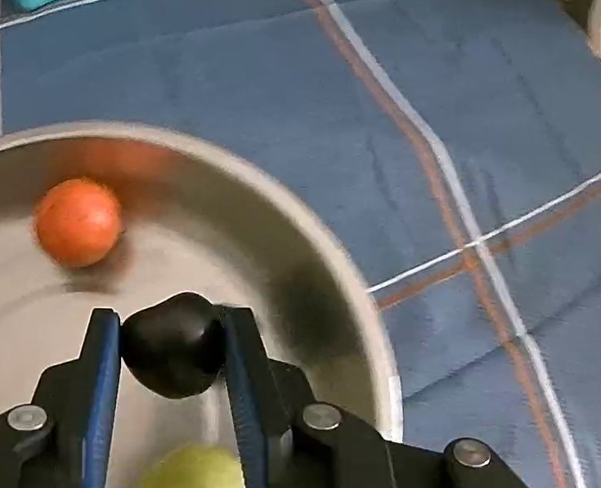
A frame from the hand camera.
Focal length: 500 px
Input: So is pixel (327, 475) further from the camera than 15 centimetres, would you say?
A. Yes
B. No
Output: B
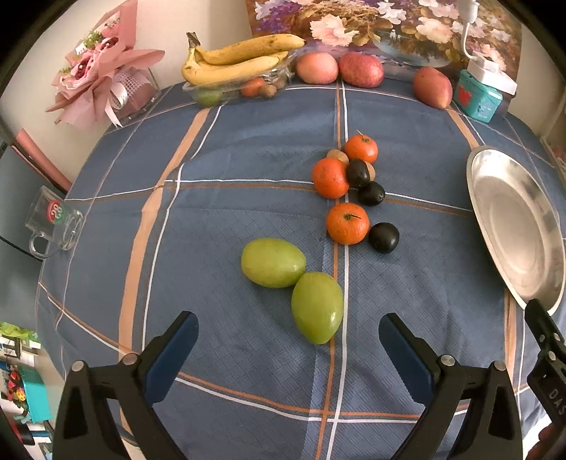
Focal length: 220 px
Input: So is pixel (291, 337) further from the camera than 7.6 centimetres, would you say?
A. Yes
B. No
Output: A
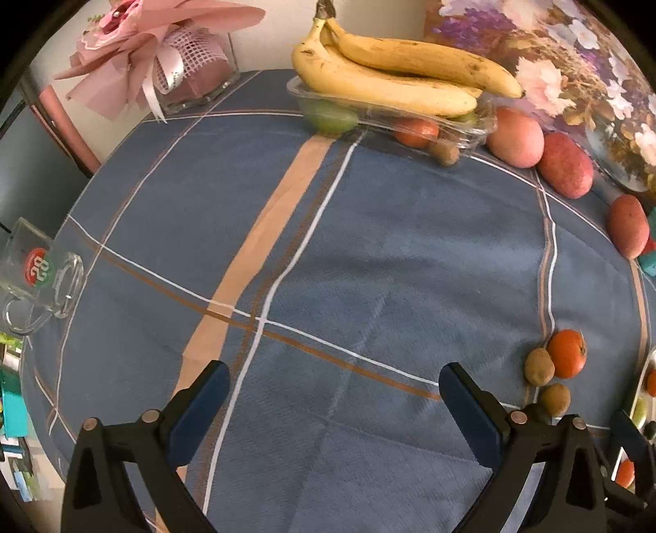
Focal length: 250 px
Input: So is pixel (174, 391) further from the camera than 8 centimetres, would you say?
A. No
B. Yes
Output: B
